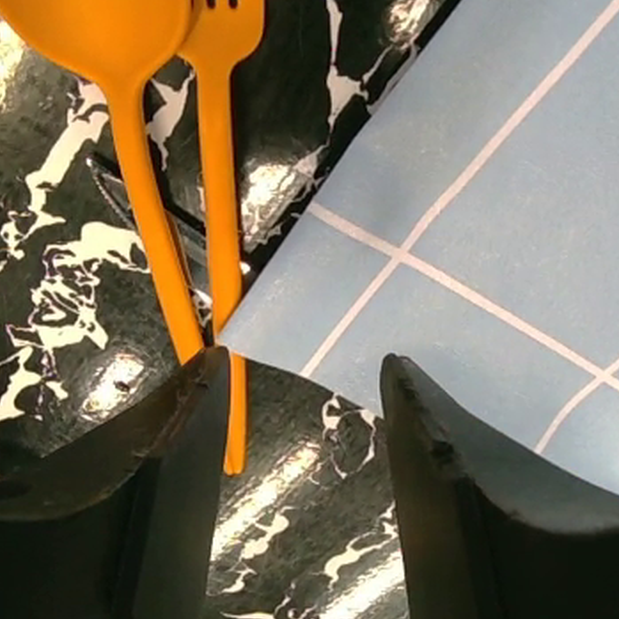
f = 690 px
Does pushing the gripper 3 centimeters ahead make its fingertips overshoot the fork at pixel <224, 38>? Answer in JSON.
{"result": false}
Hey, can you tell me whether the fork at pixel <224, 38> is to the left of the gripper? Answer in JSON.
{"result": true}
